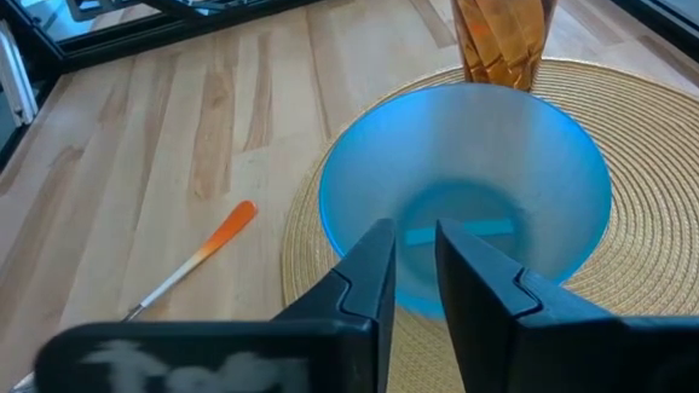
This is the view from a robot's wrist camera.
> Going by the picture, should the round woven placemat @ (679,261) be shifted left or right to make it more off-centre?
Right.
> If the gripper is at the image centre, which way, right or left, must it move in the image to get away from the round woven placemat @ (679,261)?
Left.
